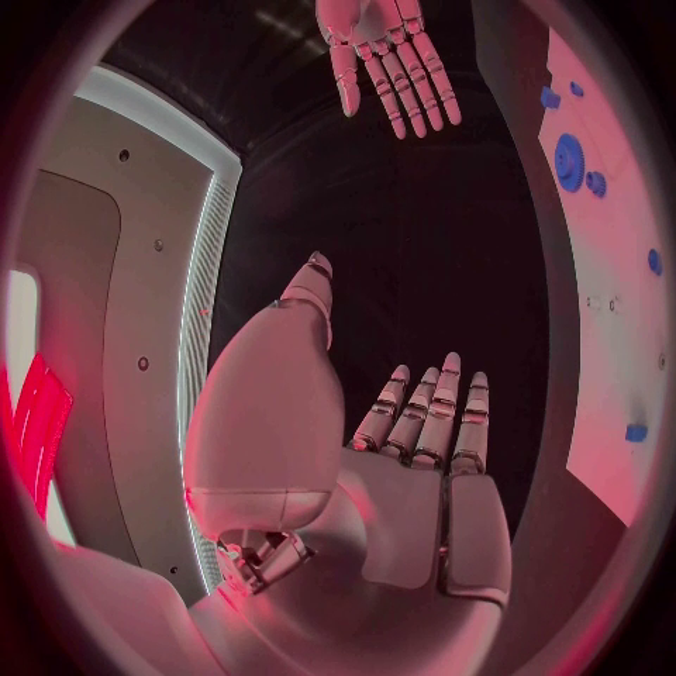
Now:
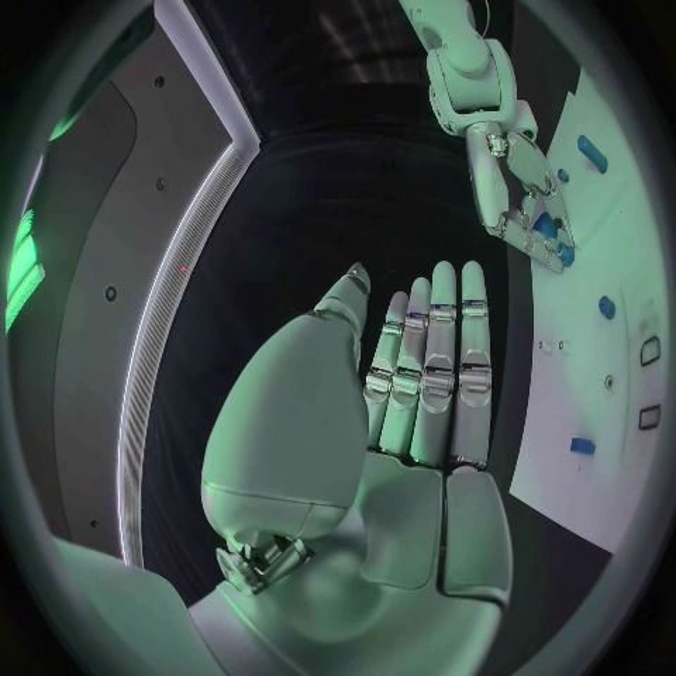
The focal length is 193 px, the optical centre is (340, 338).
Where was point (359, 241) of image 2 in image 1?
[367, 220]
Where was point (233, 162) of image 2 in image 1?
[220, 191]
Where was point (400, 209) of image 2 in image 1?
[400, 169]
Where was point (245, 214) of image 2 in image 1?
[247, 236]
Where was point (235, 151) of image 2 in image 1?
[219, 180]
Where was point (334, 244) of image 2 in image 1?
[342, 232]
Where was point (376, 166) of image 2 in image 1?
[363, 134]
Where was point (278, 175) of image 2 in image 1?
[267, 184]
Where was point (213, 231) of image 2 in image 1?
[221, 264]
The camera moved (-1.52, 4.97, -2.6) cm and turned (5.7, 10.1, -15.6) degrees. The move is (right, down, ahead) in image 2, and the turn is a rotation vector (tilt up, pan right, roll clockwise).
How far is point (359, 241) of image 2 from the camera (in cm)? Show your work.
Same point in image 1: (367, 220)
Lens distortion: too large to triangulate
Depth by eye ~ 72.1 cm
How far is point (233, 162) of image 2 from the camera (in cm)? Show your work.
Same point in image 1: (220, 191)
Lens distortion: too large to triangulate
Depth by eye ~ 103.8 cm
